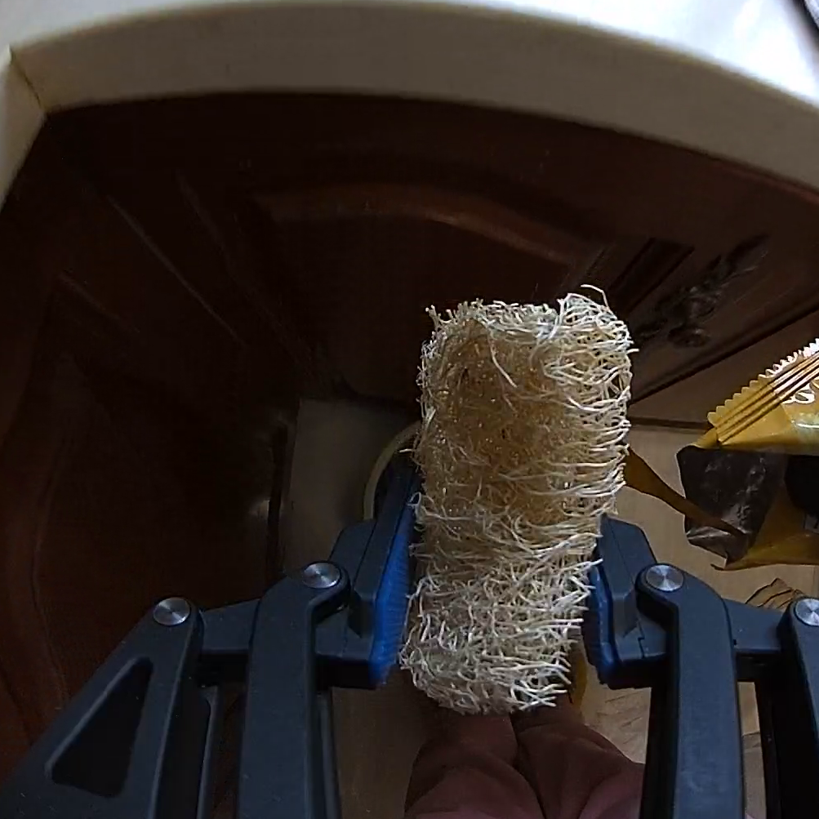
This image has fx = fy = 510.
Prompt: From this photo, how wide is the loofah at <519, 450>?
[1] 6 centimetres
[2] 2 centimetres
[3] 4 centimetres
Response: [3] 4 centimetres

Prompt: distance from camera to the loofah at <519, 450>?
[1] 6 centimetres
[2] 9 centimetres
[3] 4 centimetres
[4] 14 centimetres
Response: [2] 9 centimetres

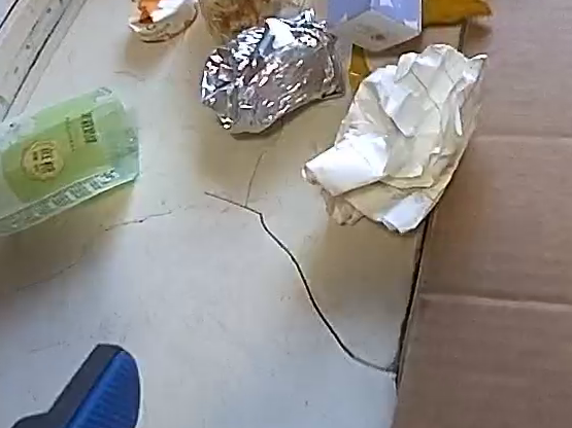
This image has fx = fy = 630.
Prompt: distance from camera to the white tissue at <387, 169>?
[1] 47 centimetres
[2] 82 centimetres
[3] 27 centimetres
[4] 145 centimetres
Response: [3] 27 centimetres

